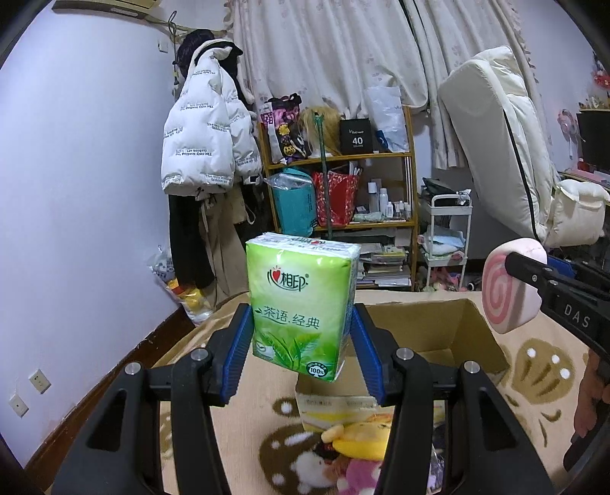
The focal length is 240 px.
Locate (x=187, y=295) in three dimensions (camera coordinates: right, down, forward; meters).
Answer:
(-0.575, 0.238, 1.078)

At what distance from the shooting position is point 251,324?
0.376 ft

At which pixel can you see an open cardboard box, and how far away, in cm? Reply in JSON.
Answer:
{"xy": [458, 331], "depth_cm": 30.0}

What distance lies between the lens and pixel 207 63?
0.763 m

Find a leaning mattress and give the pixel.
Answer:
(500, 141)

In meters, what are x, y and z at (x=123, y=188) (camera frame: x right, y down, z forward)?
(-0.863, -0.291, 0.876)

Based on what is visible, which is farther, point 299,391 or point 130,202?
point 130,202

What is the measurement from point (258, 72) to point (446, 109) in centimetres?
103.3

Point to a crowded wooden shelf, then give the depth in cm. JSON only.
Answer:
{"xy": [343, 182], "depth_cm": 101.7}

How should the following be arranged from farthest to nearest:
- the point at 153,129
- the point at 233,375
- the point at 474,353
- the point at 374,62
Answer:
the point at 153,129
the point at 374,62
the point at 474,353
the point at 233,375

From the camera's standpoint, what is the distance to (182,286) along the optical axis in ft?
3.421

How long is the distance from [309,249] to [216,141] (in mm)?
838

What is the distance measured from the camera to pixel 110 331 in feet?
2.539

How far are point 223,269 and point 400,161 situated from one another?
3.655ft

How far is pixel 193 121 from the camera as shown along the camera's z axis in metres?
0.719

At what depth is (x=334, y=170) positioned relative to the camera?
104.7cm

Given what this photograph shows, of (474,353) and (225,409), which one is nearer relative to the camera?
(474,353)

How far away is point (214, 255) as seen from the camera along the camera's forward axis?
111.1cm

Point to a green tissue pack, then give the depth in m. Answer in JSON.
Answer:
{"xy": [301, 304], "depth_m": 0.103}

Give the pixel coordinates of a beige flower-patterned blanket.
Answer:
(540, 365)

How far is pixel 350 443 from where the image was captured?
0.173 m

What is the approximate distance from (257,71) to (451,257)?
1.383 meters

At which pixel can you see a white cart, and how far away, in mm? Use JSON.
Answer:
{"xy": [446, 236], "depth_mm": 950}
